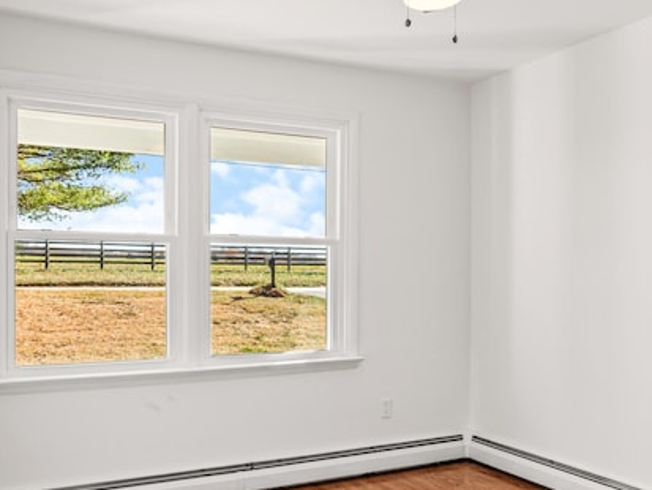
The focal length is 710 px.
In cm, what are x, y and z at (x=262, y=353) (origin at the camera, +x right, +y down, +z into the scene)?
(-37, 63, 413)

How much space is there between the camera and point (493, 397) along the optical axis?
14.7 ft

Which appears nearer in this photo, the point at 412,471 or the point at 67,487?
the point at 67,487

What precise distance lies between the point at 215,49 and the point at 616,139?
2.20m

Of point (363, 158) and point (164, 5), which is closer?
point (164, 5)

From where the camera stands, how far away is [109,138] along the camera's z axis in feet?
12.5

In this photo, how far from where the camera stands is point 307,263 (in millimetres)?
4303

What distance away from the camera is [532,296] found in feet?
13.8

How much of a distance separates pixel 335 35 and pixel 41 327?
2136 millimetres

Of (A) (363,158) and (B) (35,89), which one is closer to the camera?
(B) (35,89)

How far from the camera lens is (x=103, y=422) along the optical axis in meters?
3.64

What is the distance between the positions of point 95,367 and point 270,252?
1165 mm

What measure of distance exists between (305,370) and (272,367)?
0.70 ft

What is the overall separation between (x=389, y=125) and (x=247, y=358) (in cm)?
168

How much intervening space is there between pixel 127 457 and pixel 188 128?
5.79 feet

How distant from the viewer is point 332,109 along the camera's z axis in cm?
428

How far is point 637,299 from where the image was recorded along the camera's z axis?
353 centimetres

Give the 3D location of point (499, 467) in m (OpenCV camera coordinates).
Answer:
(1.07, 1.37, 4.34)

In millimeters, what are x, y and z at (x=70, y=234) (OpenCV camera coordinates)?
(-1305, -51, 3674)

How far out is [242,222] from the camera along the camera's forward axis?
4.13 meters

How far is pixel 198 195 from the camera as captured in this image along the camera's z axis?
3925mm
